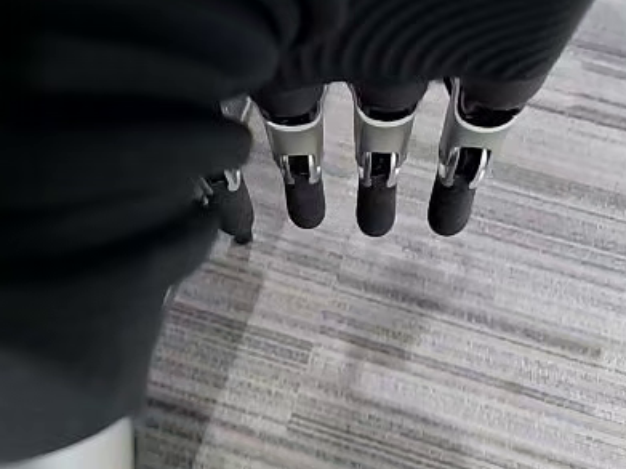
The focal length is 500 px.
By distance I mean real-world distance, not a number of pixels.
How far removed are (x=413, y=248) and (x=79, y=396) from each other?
588 mm

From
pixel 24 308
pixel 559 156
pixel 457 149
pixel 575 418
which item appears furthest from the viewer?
pixel 559 156

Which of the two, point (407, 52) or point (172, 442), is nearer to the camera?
point (407, 52)

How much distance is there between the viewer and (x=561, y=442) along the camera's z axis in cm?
51.5

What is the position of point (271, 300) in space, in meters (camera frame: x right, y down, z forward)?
(-0.051, 0.081, 0.614)

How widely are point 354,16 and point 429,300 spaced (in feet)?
1.83

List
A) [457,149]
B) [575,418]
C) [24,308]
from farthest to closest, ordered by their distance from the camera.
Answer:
[575,418] → [457,149] → [24,308]

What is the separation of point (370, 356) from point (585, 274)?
28.3cm

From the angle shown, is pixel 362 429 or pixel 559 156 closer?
pixel 362 429

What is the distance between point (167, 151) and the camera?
0.06 m

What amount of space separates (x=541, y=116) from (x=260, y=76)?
734mm

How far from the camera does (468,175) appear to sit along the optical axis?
0.18 meters

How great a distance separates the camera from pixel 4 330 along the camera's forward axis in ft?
0.21

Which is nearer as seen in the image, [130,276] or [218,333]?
[130,276]

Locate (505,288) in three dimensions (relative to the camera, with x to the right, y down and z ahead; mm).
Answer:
(234, 66, 600)

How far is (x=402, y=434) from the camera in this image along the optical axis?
53.5cm

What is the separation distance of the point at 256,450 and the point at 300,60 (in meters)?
0.53

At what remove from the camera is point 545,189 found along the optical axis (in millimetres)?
661

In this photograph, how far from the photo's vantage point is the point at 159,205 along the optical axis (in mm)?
68

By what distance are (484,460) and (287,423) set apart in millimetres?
221

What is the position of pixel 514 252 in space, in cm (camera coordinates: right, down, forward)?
(25.2, 2.2, 62.2)

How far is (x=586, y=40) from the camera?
0.77 metres

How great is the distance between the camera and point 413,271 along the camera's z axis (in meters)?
0.62
